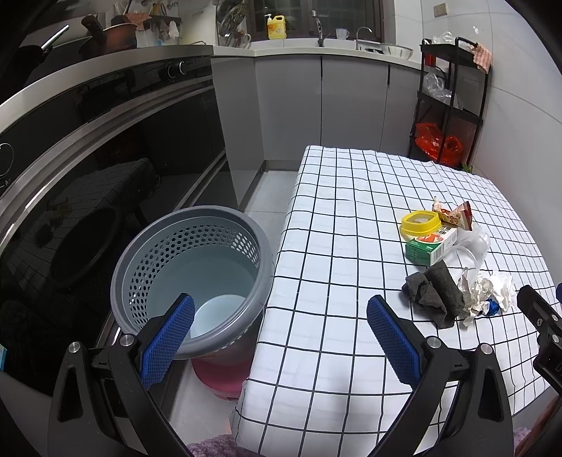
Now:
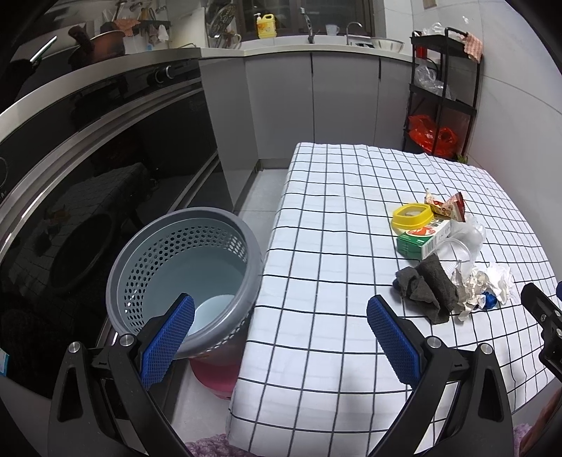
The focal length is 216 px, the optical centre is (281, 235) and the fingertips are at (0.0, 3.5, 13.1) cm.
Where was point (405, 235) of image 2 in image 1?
[414, 242]
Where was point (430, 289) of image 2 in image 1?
[438, 295]
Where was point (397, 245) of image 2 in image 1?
[406, 251]
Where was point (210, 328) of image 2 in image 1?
[222, 329]
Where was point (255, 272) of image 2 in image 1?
[267, 273]
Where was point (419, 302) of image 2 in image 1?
[427, 306]
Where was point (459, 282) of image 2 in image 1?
[465, 288]
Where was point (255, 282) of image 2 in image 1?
[268, 283]
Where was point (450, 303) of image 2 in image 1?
[456, 309]
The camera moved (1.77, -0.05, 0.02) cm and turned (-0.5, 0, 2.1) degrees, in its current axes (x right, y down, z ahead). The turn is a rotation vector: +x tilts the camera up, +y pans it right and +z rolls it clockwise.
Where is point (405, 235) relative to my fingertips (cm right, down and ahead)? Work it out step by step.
In image 1: (414, 242)
Lens distortion: too large to triangulate
Depth by eye ≈ 28.1 cm
Right of the camera ≈ 18.4 cm
Down from the camera ≈ 0.0 cm
From the fingertips = (right, down, depth) - fingertips = (18.4, 0.0, 28.1) - (0.0, 3.5, 13.1) = (18.4, -3.5, 15.0) cm
Would the fingertips close on that exact spot? no
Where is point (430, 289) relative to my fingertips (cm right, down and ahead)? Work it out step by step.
In image 1: (438, 295)
Lens distortion: too large to triangulate
Depth by eye ≈ 21.1 cm
Right of the camera ≈ 18.2 cm
Down from the camera ≈ 6.6 cm
From the fingertips = (right, down, depth) - fingertips = (18.2, 6.6, 21.1) - (0.0, 3.5, 13.1) = (18.2, 3.1, 8.0) cm
Would the fingertips close on that exact spot? no
